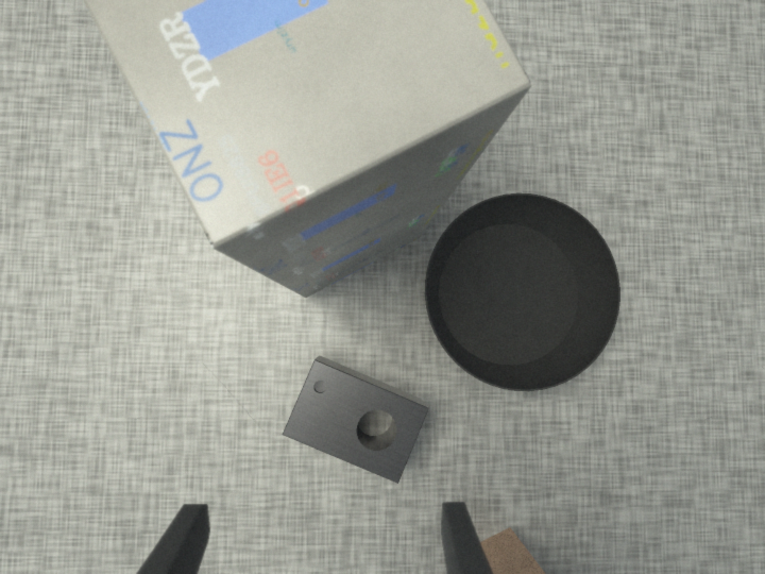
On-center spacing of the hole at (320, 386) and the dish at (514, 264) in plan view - 0.132 meters
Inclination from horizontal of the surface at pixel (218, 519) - 0°
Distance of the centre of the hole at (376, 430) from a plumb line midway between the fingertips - 0.023 meters
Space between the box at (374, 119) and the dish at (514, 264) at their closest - 0.010 meters
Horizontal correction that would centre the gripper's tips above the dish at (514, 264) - 0.127 meters
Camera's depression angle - 85°
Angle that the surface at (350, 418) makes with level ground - 0°
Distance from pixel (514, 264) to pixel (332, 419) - 0.154 meters
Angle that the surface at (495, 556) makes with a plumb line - 0°
